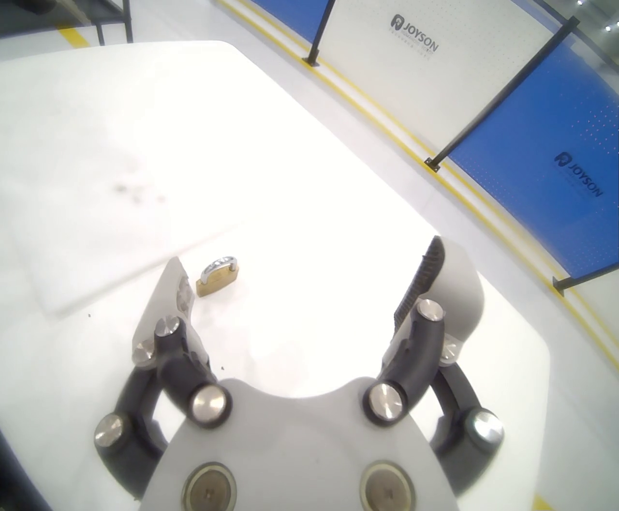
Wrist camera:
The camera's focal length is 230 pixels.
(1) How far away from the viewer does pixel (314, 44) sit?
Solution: 207.7 cm
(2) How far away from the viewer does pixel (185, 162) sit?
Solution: 32.9 cm
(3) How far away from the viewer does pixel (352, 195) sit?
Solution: 42.5 cm
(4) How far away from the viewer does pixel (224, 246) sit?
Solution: 28.8 cm
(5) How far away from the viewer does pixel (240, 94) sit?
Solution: 46.2 cm
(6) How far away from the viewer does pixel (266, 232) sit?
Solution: 32.0 cm
